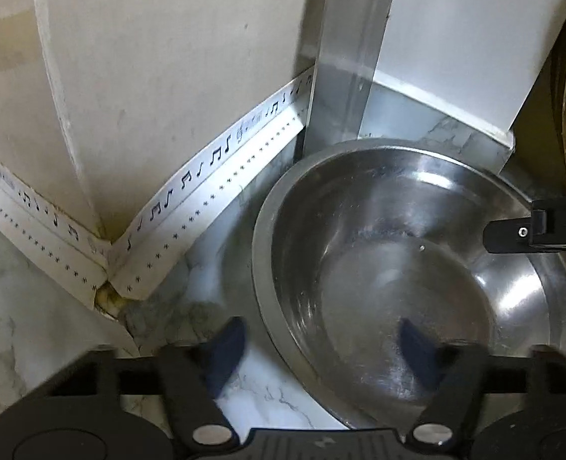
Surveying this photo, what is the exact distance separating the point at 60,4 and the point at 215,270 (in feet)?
0.53

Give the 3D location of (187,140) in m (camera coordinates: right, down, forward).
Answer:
(-0.042, -0.038, 0.155)

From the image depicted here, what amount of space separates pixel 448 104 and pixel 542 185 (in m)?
0.15

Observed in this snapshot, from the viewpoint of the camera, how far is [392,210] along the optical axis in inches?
9.14

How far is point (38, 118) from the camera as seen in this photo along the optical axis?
95 mm

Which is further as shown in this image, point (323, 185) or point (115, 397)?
point (323, 185)

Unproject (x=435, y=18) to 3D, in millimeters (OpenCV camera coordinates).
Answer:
(108, -157, 227)

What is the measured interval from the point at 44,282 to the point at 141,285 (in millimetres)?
104

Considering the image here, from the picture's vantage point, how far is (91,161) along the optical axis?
109 mm

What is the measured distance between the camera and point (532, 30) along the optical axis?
0.631 feet

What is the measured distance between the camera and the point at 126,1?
0.09 metres

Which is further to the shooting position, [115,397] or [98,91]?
[98,91]

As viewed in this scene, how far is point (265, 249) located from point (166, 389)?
93 millimetres

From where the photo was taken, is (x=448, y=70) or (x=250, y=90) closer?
(x=250, y=90)

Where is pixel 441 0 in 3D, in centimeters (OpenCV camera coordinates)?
(10.9, -16.6, 21.5)

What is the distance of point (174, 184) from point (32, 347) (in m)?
0.13

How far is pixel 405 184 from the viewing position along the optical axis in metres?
0.23

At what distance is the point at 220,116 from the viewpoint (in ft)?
0.56

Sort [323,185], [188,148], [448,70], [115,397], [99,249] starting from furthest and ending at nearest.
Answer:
[448,70], [323,185], [188,148], [99,249], [115,397]

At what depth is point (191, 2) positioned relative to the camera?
0.11 meters

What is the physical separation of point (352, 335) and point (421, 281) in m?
0.06

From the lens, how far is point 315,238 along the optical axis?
0.21 m

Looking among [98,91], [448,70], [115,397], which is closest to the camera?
[115,397]
